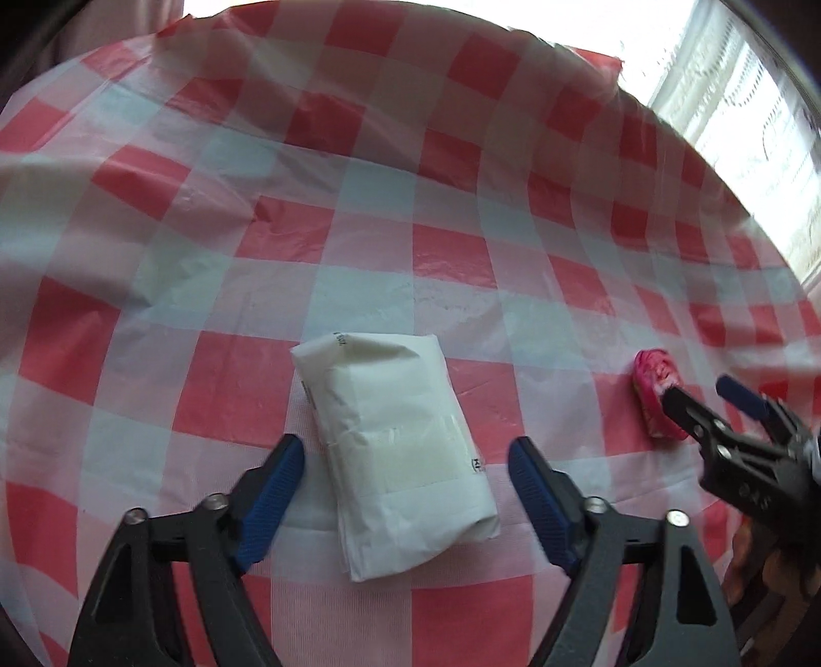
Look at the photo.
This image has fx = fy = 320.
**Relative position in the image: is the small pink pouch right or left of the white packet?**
Right

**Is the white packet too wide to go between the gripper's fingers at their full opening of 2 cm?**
Yes

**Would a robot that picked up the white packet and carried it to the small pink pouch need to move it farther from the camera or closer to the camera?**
Farther

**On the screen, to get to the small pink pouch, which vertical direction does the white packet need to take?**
Up

